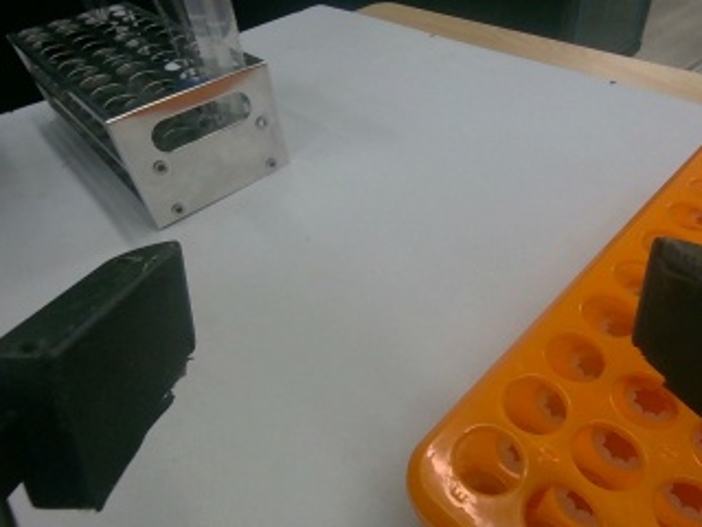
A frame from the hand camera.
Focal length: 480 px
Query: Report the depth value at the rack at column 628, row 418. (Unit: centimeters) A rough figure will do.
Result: About 13 centimeters from the camera.
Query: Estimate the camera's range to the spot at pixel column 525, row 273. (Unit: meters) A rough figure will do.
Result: Looks like 0.24 meters.
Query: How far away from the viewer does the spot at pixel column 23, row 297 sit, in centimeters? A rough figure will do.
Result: Roughly 28 centimeters from the viewpoint.
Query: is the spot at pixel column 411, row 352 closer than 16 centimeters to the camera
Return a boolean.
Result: False
